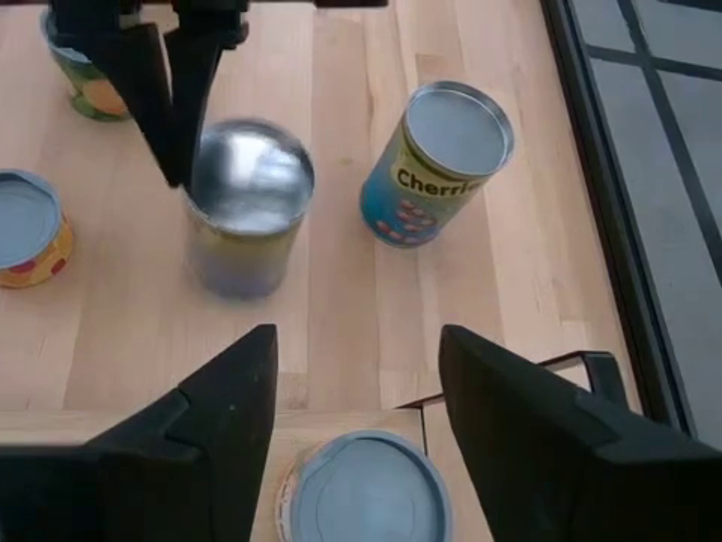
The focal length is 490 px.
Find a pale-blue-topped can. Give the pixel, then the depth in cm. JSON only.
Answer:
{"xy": [367, 485], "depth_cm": 19.4}

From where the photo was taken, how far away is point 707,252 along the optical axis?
165.0cm

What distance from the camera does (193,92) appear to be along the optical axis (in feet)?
0.665

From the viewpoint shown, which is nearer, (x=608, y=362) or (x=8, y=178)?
(x=608, y=362)

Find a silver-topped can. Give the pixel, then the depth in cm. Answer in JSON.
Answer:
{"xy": [250, 204], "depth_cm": 22.8}

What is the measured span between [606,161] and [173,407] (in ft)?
1.483

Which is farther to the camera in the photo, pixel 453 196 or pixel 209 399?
pixel 453 196

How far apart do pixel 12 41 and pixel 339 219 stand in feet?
0.909

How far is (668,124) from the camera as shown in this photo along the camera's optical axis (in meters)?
1.873

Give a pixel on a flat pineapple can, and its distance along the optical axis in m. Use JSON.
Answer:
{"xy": [3, 226], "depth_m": 0.260}

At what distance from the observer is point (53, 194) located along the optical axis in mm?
270

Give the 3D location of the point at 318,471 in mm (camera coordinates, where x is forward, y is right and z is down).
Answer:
(190, -17, 78)

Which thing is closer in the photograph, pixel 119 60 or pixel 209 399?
pixel 209 399

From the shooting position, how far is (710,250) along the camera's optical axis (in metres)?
1.657

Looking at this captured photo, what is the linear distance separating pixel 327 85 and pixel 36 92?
0.718 feet

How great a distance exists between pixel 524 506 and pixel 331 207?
300 mm

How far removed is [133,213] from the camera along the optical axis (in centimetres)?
31.3

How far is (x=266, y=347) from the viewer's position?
0.089 m

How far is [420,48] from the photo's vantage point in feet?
1.481

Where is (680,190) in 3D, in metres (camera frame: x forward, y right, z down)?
(1.743, 1.070, -0.271)
